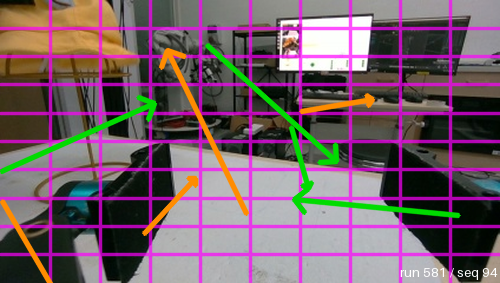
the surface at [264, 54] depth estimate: 3.22 m
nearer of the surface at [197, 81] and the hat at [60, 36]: the hat at [60, 36]
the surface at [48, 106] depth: 1.74 m
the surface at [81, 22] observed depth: 0.34 m
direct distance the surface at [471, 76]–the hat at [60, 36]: 2.61 m
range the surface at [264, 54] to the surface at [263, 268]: 3.21 m
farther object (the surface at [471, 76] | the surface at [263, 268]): the surface at [471, 76]
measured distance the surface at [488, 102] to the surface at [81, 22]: 2.75 m
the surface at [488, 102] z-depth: 2.05 m
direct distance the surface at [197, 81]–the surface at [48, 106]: 1.58 m
